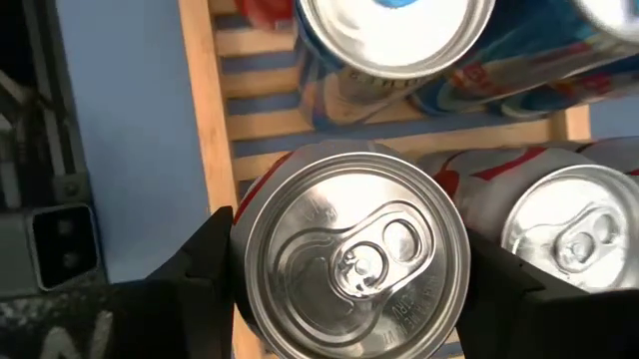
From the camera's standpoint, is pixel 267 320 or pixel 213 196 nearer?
pixel 267 320

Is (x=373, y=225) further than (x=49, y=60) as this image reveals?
No

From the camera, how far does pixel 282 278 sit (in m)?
0.076

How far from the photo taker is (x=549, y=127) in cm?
22.2

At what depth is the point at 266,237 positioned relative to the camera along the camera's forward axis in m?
0.075

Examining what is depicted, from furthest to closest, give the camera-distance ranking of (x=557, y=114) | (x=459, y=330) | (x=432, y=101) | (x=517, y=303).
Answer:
(x=557, y=114) → (x=432, y=101) → (x=459, y=330) → (x=517, y=303)

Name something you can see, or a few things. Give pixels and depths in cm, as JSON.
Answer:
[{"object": "silver can", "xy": [351, 256], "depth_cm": 7.7}]

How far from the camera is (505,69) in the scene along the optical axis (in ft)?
0.401

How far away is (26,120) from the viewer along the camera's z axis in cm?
19.7

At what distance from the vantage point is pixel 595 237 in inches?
3.80

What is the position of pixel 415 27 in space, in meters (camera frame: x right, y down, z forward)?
(0.023, -0.038, 0.079)

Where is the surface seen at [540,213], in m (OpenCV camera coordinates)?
(0.064, 0.010, 0.095)

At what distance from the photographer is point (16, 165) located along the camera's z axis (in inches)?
7.37

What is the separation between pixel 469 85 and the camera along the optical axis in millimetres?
149

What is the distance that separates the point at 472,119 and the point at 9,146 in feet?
0.932

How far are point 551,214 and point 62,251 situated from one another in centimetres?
23.7

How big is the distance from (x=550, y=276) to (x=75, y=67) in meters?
0.264

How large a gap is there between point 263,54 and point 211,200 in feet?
0.322
